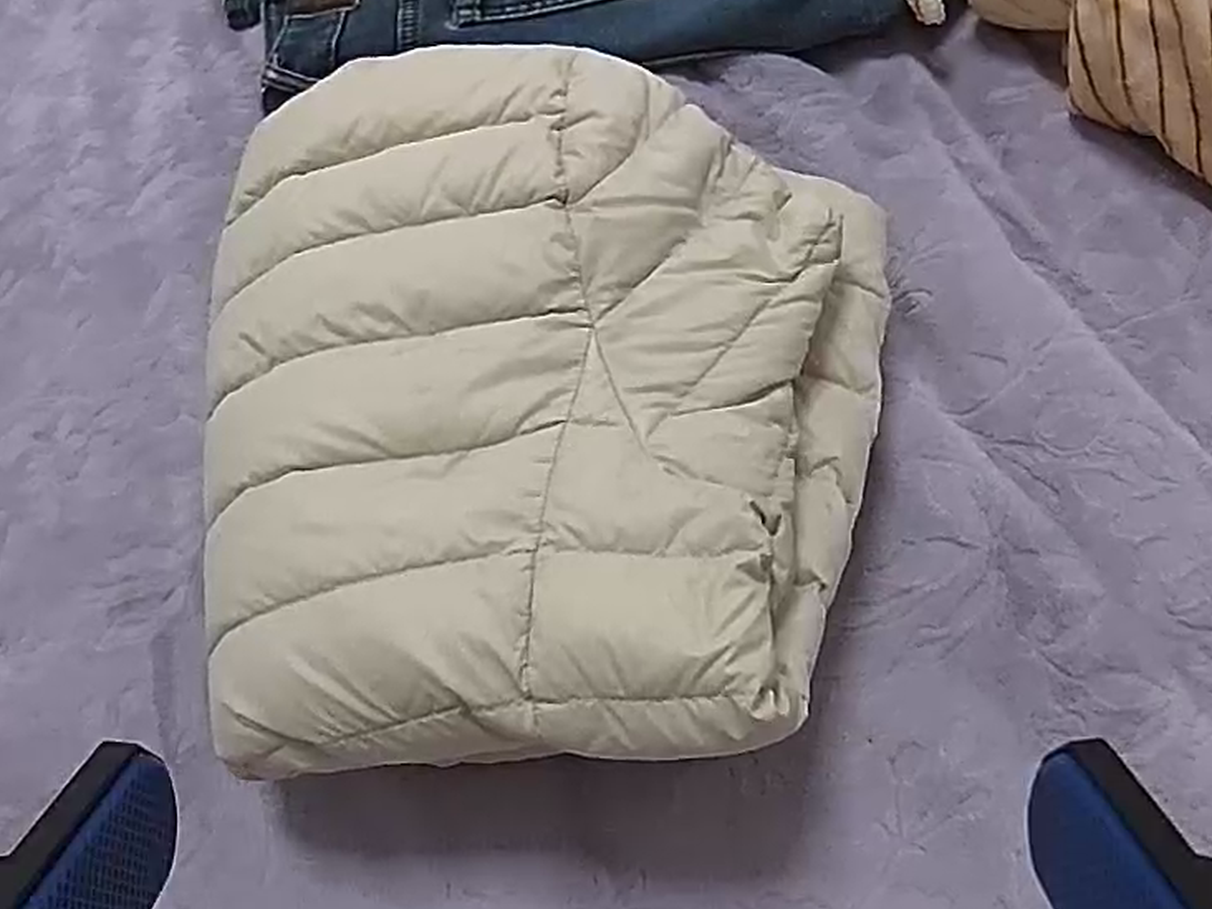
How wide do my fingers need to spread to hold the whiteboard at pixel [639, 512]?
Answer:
I can't spot any whiteboard.
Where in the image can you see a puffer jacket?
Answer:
[512, 411]
